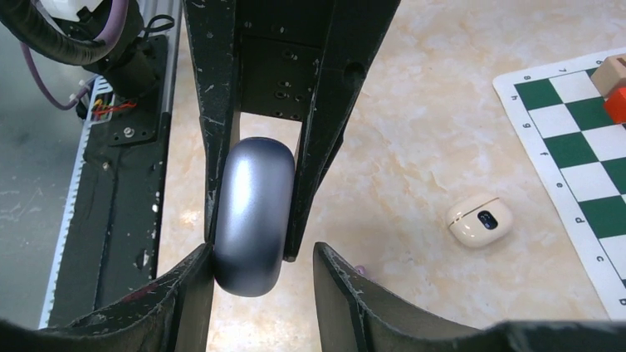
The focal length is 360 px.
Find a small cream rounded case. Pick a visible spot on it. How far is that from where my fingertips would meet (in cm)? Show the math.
Where the fingertips would meet: pixel (264, 251), depth ≈ 14.9 cm
Small cream rounded case: pixel (481, 221), depth ≈ 32.3 cm
Ahead = object depth - fingertip depth = 32.3 - 14.9 = 17.4 cm
Right of the fingertips ≈ 19.1 cm
Down from the fingertips ≈ -0.3 cm
Straight-line distance = sqrt(ahead^2 + right^2 + down^2) = sqrt(17.4^2 + 19.1^2 + (-0.3)^2) = 25.8 cm
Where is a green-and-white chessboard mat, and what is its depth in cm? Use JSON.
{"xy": [579, 149], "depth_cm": 35.5}
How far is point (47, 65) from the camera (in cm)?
58.3
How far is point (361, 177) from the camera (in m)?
0.392
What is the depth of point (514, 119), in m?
0.383
